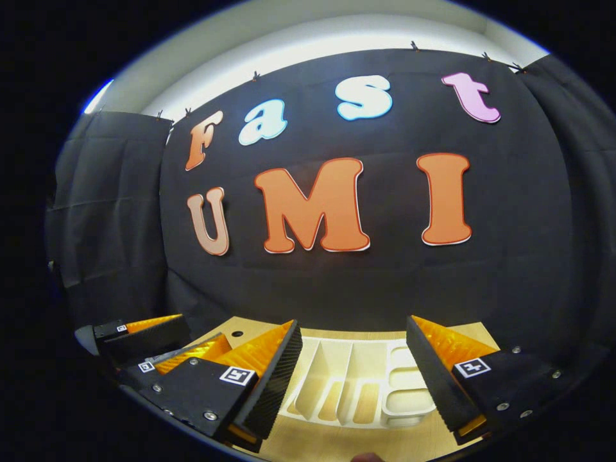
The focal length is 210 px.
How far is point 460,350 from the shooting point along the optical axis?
72 millimetres

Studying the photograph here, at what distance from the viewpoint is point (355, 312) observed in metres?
0.665

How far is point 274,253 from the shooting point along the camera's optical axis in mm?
726

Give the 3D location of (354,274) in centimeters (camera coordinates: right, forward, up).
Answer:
(14.5, 63.0, -15.9)

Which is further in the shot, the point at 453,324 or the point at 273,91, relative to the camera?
the point at 273,91

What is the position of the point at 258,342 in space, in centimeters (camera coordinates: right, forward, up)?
(-3.7, 11.6, -8.2)

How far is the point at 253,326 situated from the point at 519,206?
3.864 ft

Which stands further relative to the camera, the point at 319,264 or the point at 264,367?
the point at 319,264

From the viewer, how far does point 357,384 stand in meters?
0.394

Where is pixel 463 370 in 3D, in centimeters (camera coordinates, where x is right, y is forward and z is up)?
(6.5, 5.0, -7.2)

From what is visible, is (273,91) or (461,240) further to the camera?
(273,91)

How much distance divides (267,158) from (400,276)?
24.70 inches

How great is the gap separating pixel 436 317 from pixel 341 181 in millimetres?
614

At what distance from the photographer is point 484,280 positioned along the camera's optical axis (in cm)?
46.9

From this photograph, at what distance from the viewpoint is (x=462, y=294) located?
0.507 meters

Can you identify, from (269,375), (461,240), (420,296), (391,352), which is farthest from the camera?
(420,296)

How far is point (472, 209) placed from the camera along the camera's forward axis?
453 mm

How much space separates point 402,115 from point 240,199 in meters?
0.643

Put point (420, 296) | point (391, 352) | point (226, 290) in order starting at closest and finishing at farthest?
1. point (391, 352)
2. point (420, 296)
3. point (226, 290)

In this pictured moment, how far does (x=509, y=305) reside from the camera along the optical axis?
429 millimetres

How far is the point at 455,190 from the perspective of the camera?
46.1 cm

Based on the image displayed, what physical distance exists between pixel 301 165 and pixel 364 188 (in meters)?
0.217

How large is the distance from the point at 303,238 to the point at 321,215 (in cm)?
10.3
